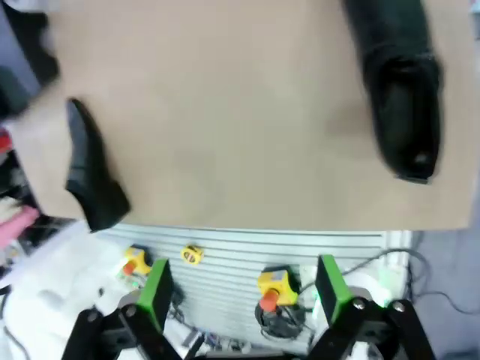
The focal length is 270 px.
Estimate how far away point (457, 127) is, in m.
0.237
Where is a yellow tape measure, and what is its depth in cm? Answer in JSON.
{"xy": [192, 254], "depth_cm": 72.2}
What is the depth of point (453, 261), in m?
1.128
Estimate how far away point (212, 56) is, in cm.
32.6
